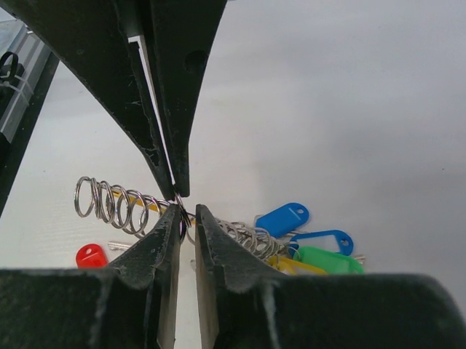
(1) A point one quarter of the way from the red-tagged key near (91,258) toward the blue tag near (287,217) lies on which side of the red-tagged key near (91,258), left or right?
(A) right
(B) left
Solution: A
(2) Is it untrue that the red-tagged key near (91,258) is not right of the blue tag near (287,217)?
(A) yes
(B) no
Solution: B
